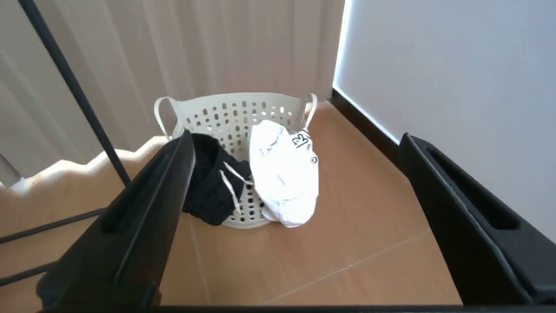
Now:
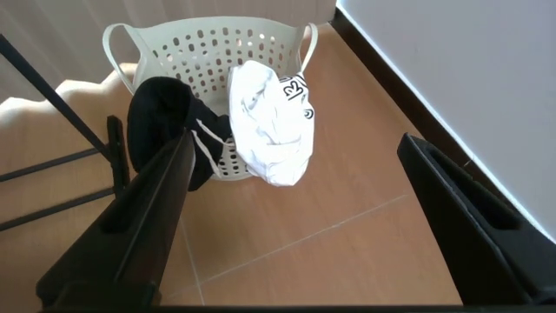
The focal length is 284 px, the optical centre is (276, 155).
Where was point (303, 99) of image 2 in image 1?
[308, 148]
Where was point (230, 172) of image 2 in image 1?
[247, 218]
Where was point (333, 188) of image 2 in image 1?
[340, 234]
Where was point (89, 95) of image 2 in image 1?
[125, 161]
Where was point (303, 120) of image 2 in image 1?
[309, 164]
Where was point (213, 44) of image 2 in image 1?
[233, 114]
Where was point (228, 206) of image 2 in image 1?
[243, 251]
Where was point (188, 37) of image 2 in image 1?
[214, 108]
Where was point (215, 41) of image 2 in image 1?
[235, 111]
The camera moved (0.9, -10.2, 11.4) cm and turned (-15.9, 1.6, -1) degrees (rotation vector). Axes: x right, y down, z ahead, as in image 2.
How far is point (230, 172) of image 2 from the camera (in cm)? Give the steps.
In image 1: (247, 218)
Lens distortion: small
With the camera's turn undone = (247, 218) rotated by (15.9, -1.6, 1) degrees = (239, 138)
Parallax in y = 138 - 172 = -34 px
Pixels from centre = 138 - 155 = -17 px
Depth = (focal length * move down - pixels from centre * move ahead) / parallax = (284 * (-10.2) - (-17) * 11.4) / (-34) = (-2896.8 - (-193.8)) / (-34) = -2703 / (-34) = 79.5 cm
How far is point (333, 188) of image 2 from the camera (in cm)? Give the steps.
In image 1: (340, 234)
Lens distortion: small
With the camera's turn undone = (340, 234) rotated by (15.9, -1.6, 1) degrees = (329, 154)
Parallax in y = 154 - 188 = -34 px
Pixels from centre = 154 - 155 = -1 px
Depth = (focal length * move down - pixels from centre * move ahead) / parallax = (284 * (-10.2) - (-1) * 11.4) / (-34) = (-2896.8 - (-11.4)) / (-34) = -2885.4 / (-34) = 84.9 cm
